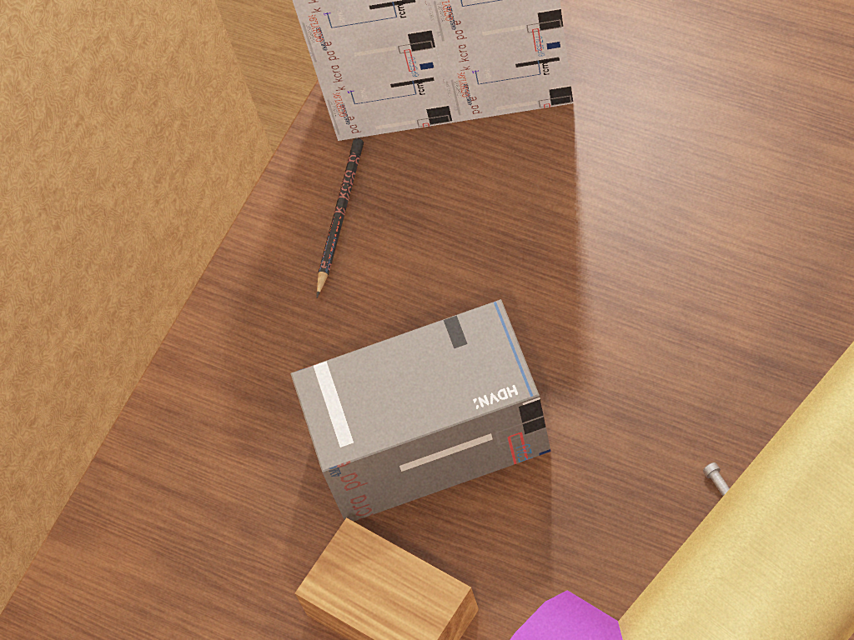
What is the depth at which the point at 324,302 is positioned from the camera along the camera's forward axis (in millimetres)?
1214

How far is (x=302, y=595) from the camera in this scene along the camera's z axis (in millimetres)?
1082

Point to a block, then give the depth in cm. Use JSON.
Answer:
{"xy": [383, 592], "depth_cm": 107.6}

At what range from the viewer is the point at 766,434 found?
3.700ft

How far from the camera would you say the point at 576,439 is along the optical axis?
1.14 m

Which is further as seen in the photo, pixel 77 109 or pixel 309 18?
pixel 77 109

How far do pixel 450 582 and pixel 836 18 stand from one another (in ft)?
1.53

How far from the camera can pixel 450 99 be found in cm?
124.3

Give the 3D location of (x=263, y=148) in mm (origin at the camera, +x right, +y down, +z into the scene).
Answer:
(-164, -172, 1933)

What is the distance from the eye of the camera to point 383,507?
1134 millimetres

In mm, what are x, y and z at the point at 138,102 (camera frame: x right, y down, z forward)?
(-250, -189, 1679)

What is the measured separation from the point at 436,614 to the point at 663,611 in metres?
0.47

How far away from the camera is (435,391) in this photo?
3.566 ft

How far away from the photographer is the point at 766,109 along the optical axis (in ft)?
4.06

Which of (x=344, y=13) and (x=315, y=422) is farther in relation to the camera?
(x=344, y=13)

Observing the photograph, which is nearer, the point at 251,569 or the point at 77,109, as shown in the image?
the point at 251,569

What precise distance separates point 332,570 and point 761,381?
27.9 cm

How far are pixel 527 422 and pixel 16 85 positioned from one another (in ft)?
1.96
